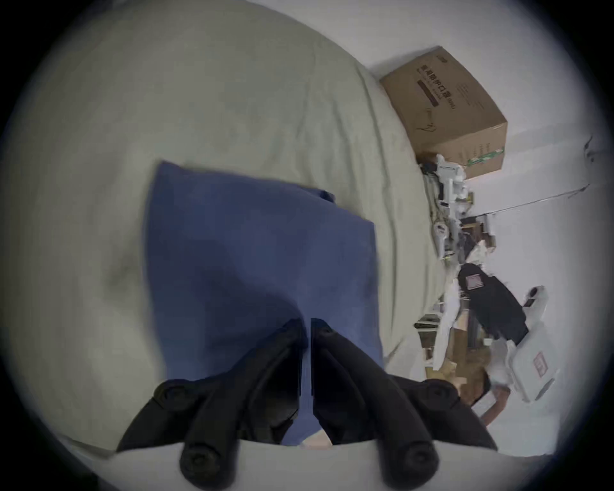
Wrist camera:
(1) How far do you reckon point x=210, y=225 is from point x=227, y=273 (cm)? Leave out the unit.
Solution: 3.5
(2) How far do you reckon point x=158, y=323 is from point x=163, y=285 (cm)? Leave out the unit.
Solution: 2.6
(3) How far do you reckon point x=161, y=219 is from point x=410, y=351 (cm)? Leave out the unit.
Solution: 44.3
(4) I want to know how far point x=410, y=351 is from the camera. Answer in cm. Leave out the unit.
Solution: 30.1
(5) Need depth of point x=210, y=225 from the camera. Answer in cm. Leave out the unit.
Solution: 11.3
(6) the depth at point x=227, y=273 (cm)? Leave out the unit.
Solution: 11.6
